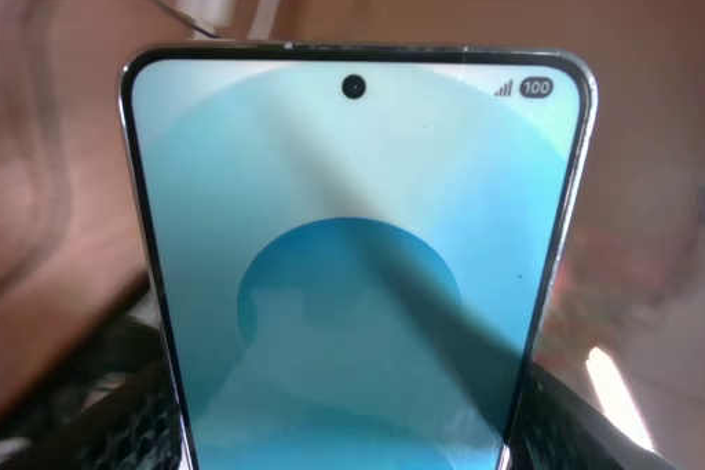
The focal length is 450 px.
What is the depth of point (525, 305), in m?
0.08
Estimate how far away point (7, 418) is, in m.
0.41
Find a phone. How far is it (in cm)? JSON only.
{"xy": [355, 172], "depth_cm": 7.4}
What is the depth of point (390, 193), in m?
0.07
